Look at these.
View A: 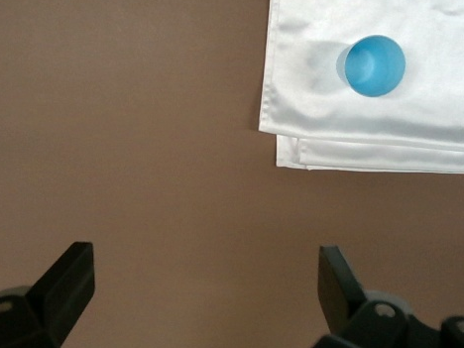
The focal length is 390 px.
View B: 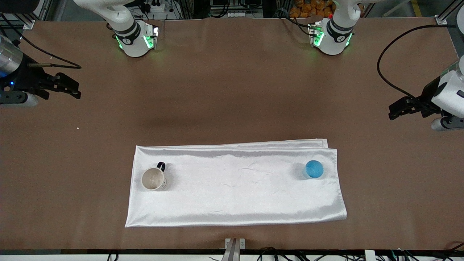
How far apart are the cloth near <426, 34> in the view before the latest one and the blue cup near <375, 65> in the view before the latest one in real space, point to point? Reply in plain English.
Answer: 5.4 inches
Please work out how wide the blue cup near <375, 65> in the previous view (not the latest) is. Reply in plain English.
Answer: About 2.8 inches.
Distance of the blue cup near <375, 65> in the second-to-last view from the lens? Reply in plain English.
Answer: 18.3 inches from the camera.
